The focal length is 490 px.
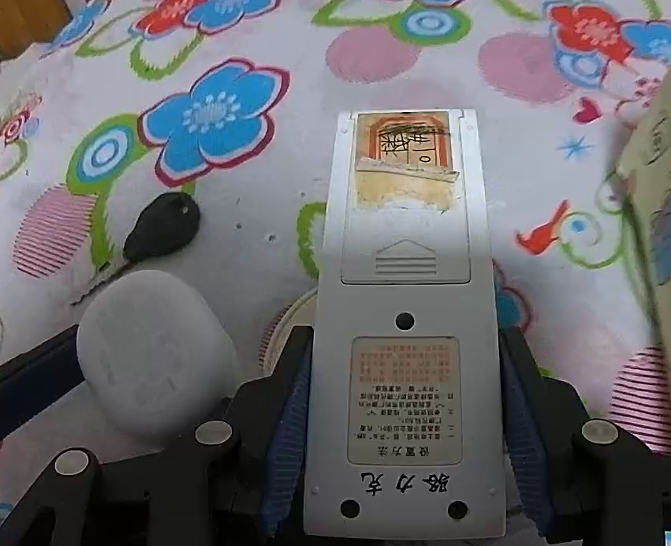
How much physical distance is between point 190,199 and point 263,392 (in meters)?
0.137

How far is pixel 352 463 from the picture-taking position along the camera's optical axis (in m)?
0.101

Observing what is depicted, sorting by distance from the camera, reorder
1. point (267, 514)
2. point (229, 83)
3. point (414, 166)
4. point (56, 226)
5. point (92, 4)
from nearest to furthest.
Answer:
point (267, 514) → point (414, 166) → point (56, 226) → point (229, 83) → point (92, 4)

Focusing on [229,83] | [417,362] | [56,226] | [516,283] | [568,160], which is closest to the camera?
[417,362]

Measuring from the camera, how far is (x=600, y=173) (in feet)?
0.609

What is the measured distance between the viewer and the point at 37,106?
0.941ft

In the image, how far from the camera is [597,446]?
0.071 metres

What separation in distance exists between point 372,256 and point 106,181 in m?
0.177

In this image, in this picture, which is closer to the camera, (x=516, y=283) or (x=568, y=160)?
(x=516, y=283)

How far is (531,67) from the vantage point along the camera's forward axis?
0.738 ft

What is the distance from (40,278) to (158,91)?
0.130m

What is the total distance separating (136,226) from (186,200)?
2.7 cm

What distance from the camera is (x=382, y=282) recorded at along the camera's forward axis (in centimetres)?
11.7

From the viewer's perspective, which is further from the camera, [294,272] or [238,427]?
[294,272]

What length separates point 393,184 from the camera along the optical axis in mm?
129

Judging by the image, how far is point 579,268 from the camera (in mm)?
167

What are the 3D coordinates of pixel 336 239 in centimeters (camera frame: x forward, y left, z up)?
(12.5, 0.0, 0.9)

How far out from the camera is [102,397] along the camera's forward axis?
0.415 feet

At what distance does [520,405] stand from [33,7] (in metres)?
0.929

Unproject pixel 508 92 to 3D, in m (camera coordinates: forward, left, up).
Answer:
(0.218, -0.085, 0.089)

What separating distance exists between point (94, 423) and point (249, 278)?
88 mm

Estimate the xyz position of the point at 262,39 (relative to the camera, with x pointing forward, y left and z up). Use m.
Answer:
(0.273, 0.048, 0.141)

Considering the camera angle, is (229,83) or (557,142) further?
(229,83)
